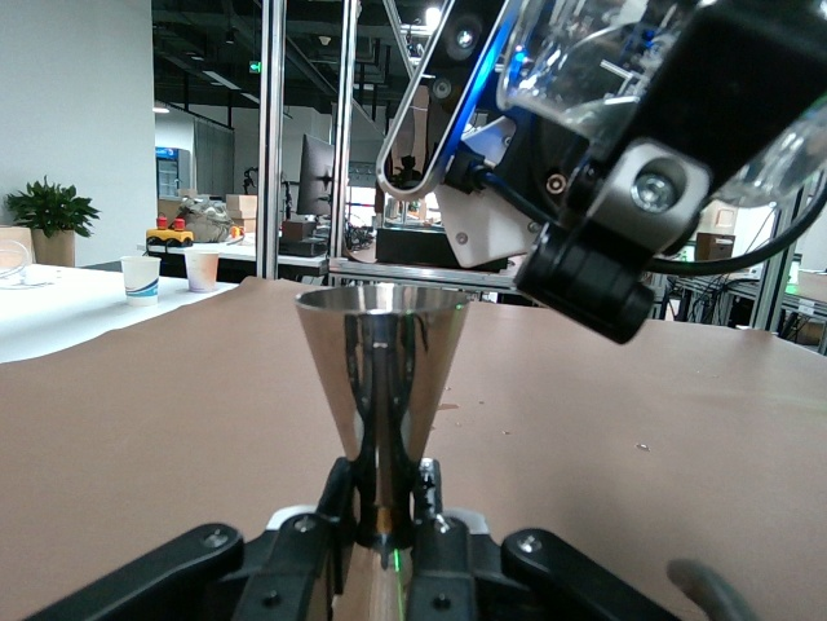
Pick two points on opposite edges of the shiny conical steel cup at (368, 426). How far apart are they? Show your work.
True size ≈ 7.2 cm
Edges: (357, 536), (383, 285)
Size in the image = √((383 − 357)² + (536 − 285)²) = 252 px
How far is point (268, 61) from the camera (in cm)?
108.6
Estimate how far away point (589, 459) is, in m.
0.45
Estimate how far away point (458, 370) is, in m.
0.67
